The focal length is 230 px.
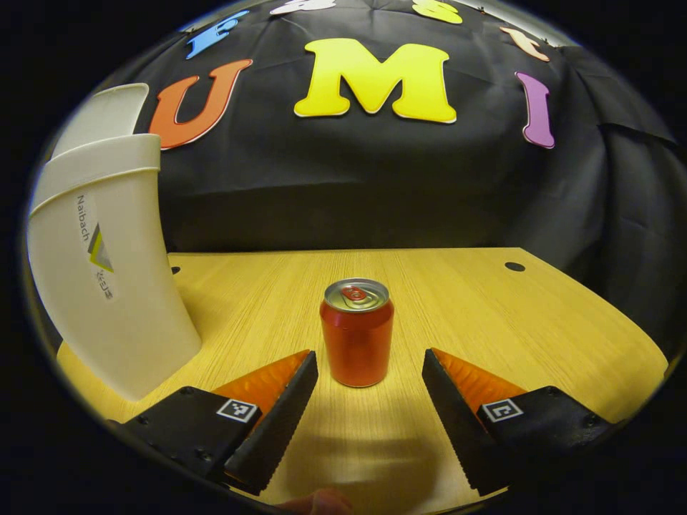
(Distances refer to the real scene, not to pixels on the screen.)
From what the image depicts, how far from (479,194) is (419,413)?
510mm

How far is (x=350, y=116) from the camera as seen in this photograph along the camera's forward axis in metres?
0.38

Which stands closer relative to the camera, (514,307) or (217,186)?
(514,307)

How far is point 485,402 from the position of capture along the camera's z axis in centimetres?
6.7

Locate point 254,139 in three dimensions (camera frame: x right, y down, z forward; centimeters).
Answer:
(-19.7, -28.1, 39.8)

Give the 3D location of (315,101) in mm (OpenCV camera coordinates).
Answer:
(-71, -361, 363)

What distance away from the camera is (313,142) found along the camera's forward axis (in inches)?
15.91

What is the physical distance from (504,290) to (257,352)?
1.319 feet

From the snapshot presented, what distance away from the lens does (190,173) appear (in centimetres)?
41.4

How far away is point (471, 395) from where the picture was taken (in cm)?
7.6

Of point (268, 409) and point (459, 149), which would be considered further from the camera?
point (459, 149)

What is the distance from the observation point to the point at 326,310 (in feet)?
0.56

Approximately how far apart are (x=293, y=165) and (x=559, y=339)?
0.57 m

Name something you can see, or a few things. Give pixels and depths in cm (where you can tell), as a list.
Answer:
- bin (106, 265)
- pop can (356, 332): 15.9 cm

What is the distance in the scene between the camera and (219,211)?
1.533 feet

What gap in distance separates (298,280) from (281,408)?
0.35m

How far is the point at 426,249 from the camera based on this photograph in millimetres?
519

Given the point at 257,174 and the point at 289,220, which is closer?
the point at 257,174
